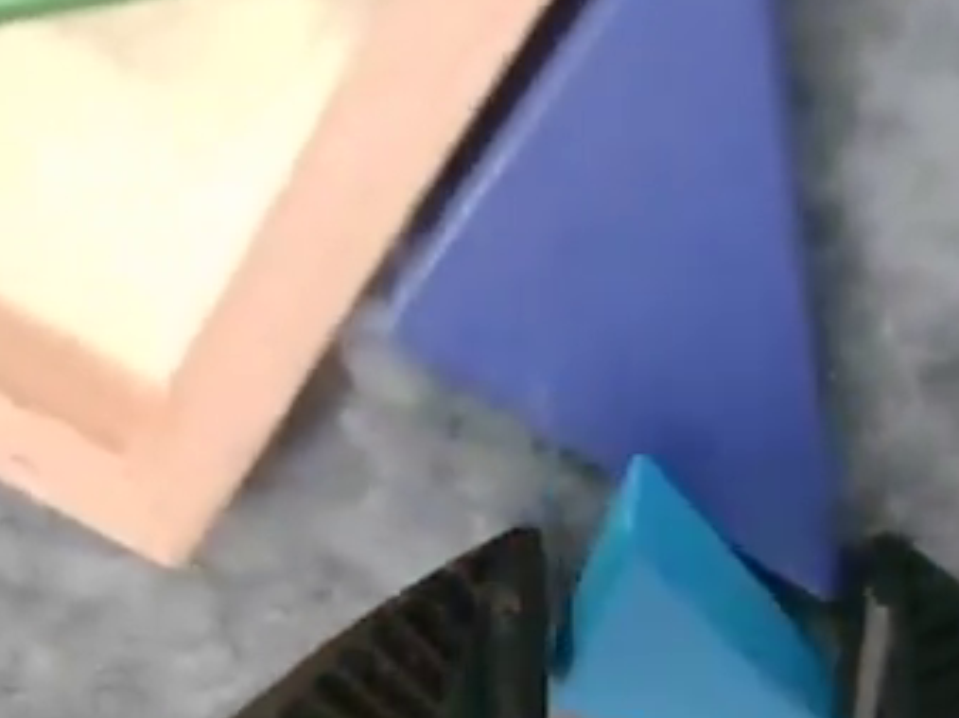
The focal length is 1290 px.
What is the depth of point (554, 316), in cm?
11.0
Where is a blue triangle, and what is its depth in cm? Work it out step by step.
Location: (605, 285)
Edge pixels: (423, 245), (792, 202)
Span in pixels = √((792 - 423)² + (245 - 202)²) = 371 px
Physical span ≈ 3.1 cm
Distance = focal length × physical span / span in pixels = 1290 × 3.1 / 371 = 10.8 cm
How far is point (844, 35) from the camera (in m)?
0.097
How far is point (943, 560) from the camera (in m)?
0.121
